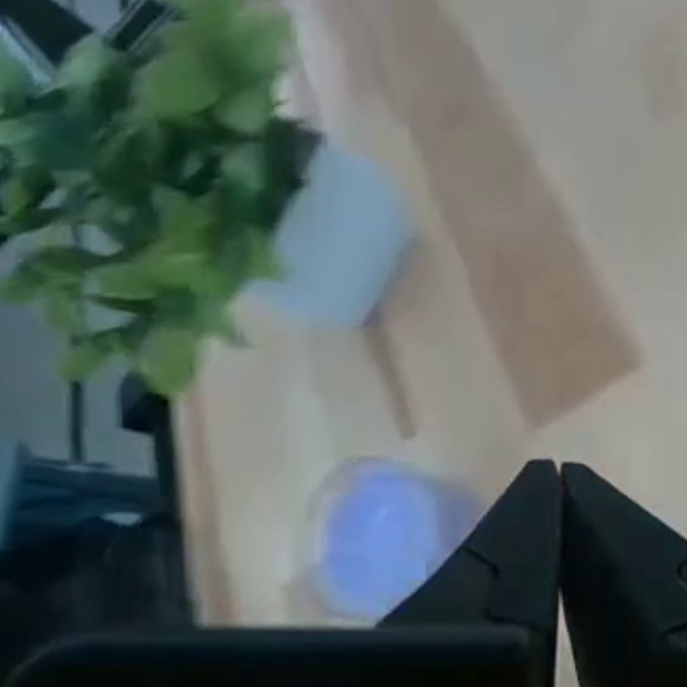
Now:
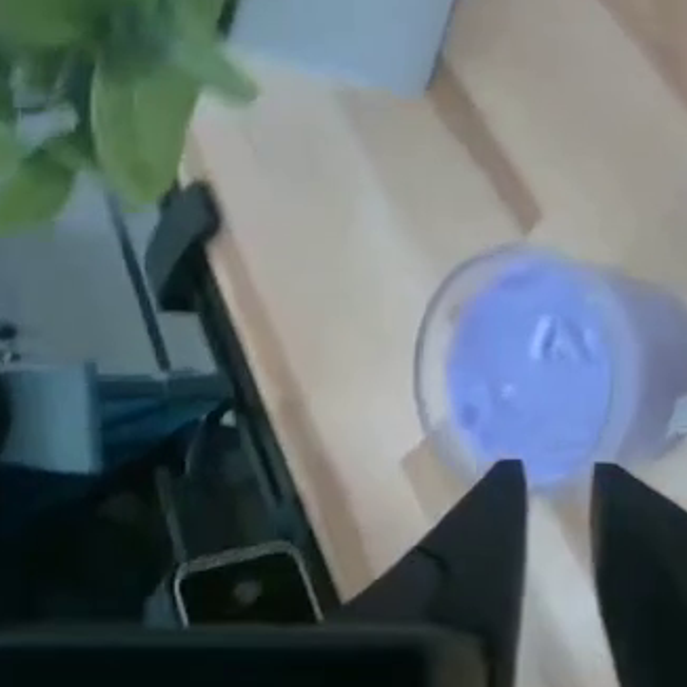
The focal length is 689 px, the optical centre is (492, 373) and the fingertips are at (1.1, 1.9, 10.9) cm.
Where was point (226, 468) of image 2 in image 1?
[138, 569]
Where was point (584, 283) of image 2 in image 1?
[416, 491]
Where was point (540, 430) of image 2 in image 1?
[371, 578]
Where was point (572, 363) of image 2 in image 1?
[397, 539]
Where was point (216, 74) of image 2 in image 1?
[220, 325]
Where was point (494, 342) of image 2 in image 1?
[356, 516]
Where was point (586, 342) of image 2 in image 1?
[408, 528]
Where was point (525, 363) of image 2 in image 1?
[371, 533]
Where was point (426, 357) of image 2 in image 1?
[316, 512]
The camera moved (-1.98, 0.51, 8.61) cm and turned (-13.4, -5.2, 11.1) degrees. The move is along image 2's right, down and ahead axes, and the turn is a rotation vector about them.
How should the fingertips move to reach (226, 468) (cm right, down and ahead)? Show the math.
Same point in image 1: (138, 569)
Lens distortion: small, but the point shifts too little to triangulate reliably
Estimated depth ≈ 25.7 cm
Right of the camera = (x − centre x) × depth / focal length = (226 − 492) × 25.7 / 689 = -9.9 cm
Down from the camera = (y − centre y) × depth / focal length = (468 − 373) × 25.7 / 689 = 3.5 cm
Offset = (right, down, depth) − fingertips = (-9.9, 3.5, 25.7) − (1.1, 1.9, 10.9) = (-11.0, 1.6, 14.8) cm
If I closed now, would that point be between the fingertips? no
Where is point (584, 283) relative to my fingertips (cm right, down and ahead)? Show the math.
Same point in image 1: (416, 491)
Lens distortion: small
Corrected for the turn = (416, 491) rotated by (13.4, 5.2, -11.1) degrees = (488, 336)
Disparity in x = 488 − 584 = -96 px
Pixels from centre = 488 − 492 = -4 px
Depth = (focal length × move right − pixels from centre × move ahead) / disparity = (689 × (-1.98) − (-4) × 8.61) / (-96) = (-1364.22 − (-34.44)) / (-96) = -1329.78 / (-96) = 13.9 cm
Right of the camera = (x − centre x) × depth / focal length = (584 − 492) × 13.9 / 689 = 1.9 cm
Down from the camera = (y − centre y) × depth / focal length = (283 − 373) × 13.9 / 689 = -1.8 cm
Offset = (right, down, depth) − fingertips = (1.9, -1.8, 13.9) − (1.1, 1.9, 10.9) = (0.8, -3.7, 3.0) cm
If I closed now, would that point be between the fingertips? no
